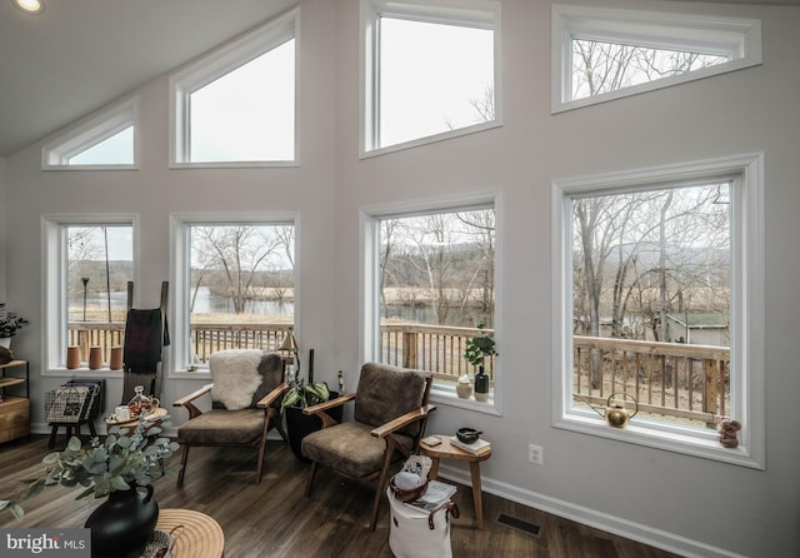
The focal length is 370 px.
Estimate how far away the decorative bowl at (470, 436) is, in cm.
241.2
